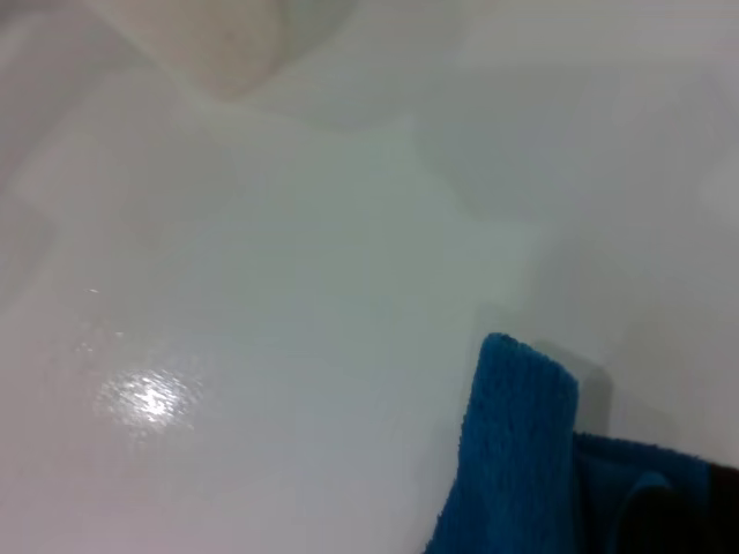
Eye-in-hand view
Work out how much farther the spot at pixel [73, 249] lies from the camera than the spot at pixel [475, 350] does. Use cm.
About 7.7 centimeters.
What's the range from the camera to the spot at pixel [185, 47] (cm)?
About 28.5 centimeters.
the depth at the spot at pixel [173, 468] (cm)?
About 25.1 centimeters.
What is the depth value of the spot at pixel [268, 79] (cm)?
About 30.8 centimeters.
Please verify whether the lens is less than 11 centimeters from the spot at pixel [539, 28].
No.
